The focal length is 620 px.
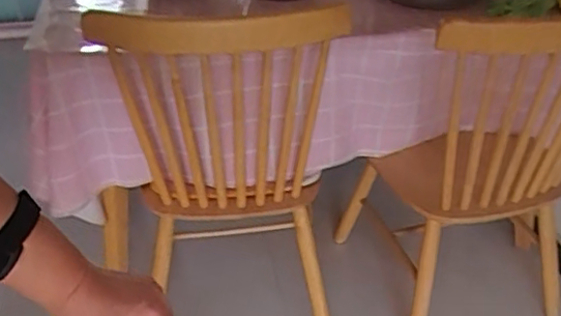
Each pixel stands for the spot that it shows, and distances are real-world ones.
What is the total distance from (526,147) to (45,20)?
1148 mm

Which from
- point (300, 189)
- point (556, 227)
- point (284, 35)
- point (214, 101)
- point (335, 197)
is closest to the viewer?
point (284, 35)

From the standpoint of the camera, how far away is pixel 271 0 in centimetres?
150.4

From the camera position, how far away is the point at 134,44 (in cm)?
106.0

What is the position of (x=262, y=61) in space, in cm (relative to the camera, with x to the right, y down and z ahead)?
(-3.4, -18.1, 116.9)

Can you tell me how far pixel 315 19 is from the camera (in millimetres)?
1040

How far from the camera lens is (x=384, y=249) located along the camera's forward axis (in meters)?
1.605

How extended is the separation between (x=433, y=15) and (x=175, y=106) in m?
0.644

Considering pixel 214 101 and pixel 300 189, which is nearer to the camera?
pixel 214 101

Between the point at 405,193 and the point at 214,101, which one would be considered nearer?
the point at 214,101

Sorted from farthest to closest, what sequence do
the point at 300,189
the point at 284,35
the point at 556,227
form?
1. the point at 556,227
2. the point at 300,189
3. the point at 284,35

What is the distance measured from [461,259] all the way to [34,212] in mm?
1418

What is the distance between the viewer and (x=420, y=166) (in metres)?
1.459

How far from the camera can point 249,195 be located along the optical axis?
1.348m

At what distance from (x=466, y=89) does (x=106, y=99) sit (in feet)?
2.515

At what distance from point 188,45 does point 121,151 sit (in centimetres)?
38.2

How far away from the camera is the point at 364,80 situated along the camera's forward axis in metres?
1.330

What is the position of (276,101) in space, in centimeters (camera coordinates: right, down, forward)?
(-0.7, -12.1, 131.9)

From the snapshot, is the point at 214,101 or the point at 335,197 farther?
the point at 335,197

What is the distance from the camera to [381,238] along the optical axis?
1.617m

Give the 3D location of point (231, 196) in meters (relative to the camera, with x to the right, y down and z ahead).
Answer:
(-0.107, 0.084, 1.354)

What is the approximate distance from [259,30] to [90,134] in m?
0.467

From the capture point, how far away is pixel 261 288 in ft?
5.143
